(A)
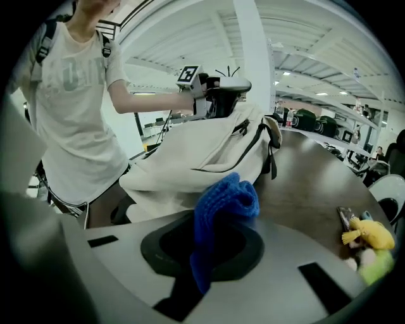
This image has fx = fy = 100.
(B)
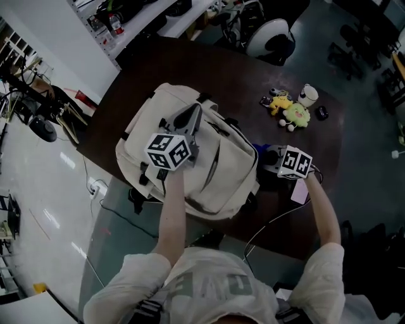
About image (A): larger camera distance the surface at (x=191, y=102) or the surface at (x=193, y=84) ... surface at (x=191, y=102)
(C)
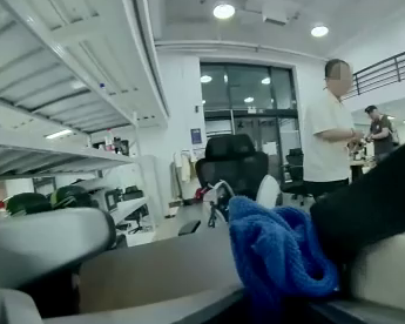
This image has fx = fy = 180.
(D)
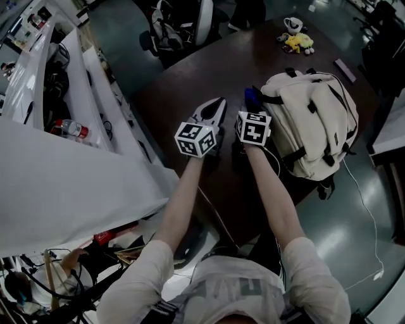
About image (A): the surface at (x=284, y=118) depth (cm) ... 80.4
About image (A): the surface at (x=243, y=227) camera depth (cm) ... 6.3
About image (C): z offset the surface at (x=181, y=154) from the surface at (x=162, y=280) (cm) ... 505.6
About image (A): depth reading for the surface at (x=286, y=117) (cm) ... 78.6
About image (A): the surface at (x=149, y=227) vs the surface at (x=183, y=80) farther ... surface at (x=183, y=80)
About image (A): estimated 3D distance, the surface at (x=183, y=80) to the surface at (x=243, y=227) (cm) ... 30.1
